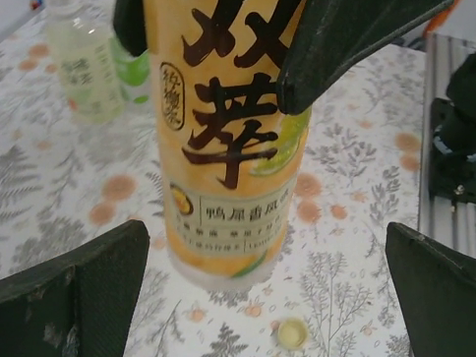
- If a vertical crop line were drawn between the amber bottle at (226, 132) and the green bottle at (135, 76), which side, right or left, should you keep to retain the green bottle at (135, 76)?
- left
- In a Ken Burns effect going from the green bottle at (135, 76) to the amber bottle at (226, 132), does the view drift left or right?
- right
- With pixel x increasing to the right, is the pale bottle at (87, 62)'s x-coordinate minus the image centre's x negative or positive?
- negative
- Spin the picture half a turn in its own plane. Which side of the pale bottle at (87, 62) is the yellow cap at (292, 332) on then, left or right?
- left
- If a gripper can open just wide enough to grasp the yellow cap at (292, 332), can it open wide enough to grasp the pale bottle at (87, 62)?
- no
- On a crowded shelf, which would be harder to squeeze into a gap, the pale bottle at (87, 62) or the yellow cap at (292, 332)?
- the pale bottle
